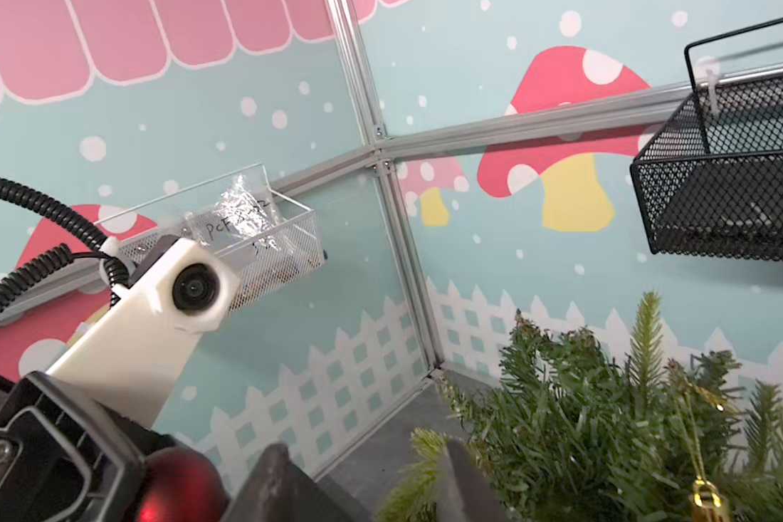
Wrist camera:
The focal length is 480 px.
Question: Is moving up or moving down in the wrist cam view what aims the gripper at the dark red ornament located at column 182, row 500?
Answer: Down.

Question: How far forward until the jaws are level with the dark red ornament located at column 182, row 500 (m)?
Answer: Approximately 0.013 metres.

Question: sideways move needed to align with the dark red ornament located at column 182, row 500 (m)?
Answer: Left: 0.047 metres.

